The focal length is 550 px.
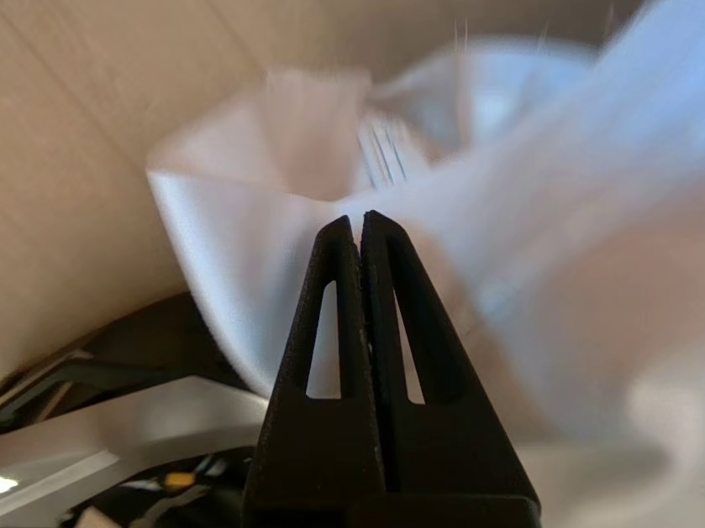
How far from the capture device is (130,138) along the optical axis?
2.005 feet

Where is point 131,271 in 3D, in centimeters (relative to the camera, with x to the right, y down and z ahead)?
(-29.0, 0.9, 70.1)

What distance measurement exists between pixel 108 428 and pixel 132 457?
0.036m

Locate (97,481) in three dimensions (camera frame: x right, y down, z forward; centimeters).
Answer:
(-25.5, 21.8, 53.2)

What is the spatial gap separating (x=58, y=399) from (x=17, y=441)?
0.058 m

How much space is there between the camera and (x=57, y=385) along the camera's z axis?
544 millimetres

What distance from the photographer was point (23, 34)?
0.549 meters

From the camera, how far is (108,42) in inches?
22.05

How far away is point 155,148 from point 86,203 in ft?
0.405

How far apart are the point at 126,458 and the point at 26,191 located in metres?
0.357

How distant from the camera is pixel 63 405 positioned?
0.531 m

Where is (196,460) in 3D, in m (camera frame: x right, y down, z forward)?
(-0.163, 0.205, 0.563)

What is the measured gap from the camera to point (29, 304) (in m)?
0.731

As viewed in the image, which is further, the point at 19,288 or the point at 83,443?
the point at 19,288

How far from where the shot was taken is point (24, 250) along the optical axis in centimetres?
68.4

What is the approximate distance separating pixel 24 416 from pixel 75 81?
0.363 meters

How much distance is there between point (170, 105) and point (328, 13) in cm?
19.8

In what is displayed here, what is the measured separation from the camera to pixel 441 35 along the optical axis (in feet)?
1.809

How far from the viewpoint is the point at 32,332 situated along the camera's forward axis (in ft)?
2.479
